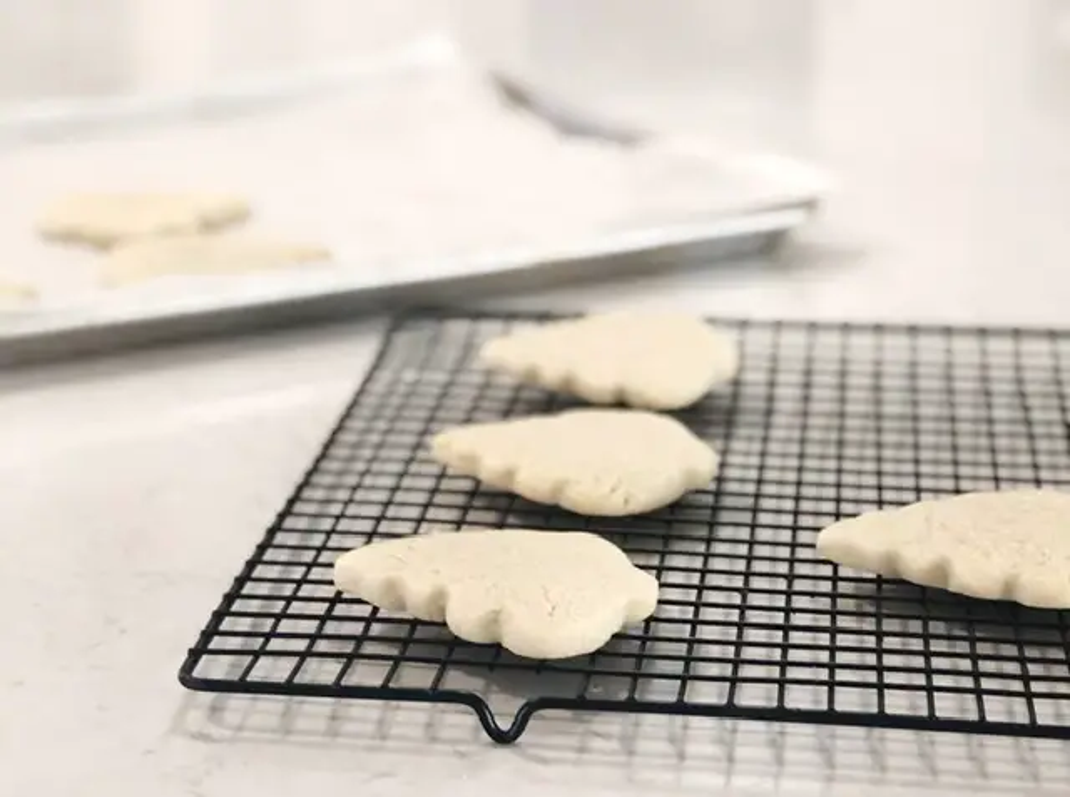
The pale baked cookie at column 505, row 587 sits 64 centimeters from the camera.
Along the camera's viewing axis, pixel column 149, row 550 is 73 centimeters out.
Pixel column 81, row 647 lies at roughly 67 centimeters from the camera.
